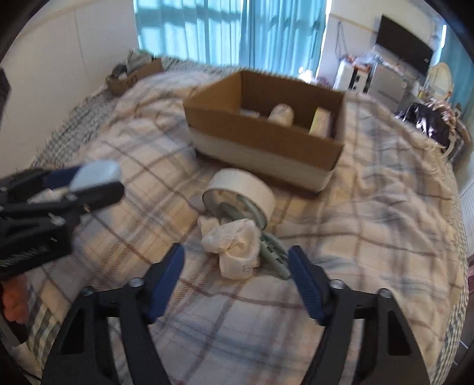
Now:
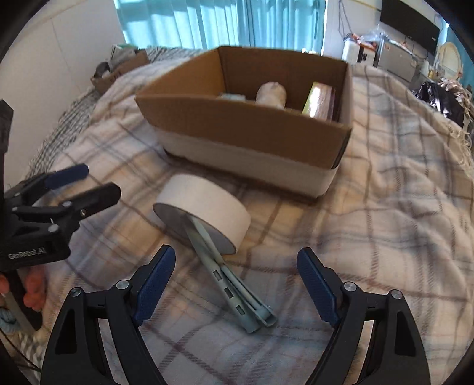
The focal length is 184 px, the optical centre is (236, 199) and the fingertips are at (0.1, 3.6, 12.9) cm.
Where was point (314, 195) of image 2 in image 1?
[316, 190]
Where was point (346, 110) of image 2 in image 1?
[340, 131]
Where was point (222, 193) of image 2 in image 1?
[261, 182]
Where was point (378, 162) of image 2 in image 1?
[362, 170]
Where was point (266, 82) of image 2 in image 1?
[279, 104]
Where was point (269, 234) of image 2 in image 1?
[285, 217]
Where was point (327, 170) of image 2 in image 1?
[326, 171]
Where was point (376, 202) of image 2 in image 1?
[360, 199]
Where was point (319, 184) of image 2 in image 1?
[320, 182]
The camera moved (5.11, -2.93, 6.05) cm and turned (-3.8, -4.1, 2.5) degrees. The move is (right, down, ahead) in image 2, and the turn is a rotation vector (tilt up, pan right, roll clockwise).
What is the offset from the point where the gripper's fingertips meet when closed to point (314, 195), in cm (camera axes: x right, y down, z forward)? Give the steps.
Same point in image 1: (316, 190)
Lens distortion: small
Corrected for the turn = (316, 190) rotated by (3.8, 4.1, -2.5) degrees = (332, 173)
Parallax in y = 173 − 195 = -22 px
Pixels from centre = 173 − 199 = -26 px
Depth = (focal length × move down − pixels from centre × move ahead) ÷ parallax = (184 × (-2.93) − (-26) × 6.05) ÷ (-22) = (-539.12 − (-157.3)) ÷ (-22) = -381.82 ÷ (-22) = 17.4 cm
Right of the camera ≈ 7.8 cm
Down from the camera ≈ -0.4 cm
From the fingertips = (right, down, depth) − fingertips = (7.8, -0.4, 17.4) − (0.1, 3.6, 12.9) = (7.7, -4.0, 4.5) cm
Would closing now pinch that exact spot? no
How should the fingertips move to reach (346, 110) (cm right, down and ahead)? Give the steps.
Same point in image 1: (340, 131)
Lens distortion: too large to triangulate
Estimated depth ≈ 12.0 cm
Right of the camera ≈ 9.2 cm
Down from the camera ≈ -7.5 cm
From the fingertips = (right, down, depth) − fingertips = (9.2, -7.5, 12.0) − (0.1, 3.6, 12.9) = (9.1, -11.1, -0.9) cm
Would closing now pinch that exact spot? no
